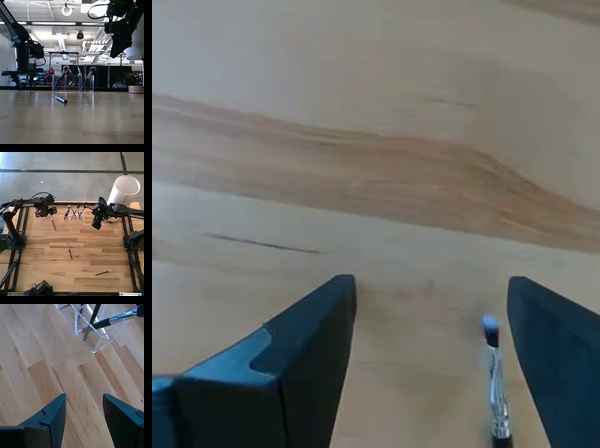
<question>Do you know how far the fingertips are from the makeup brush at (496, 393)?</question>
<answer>I estimate 3.7 centimetres.</answer>
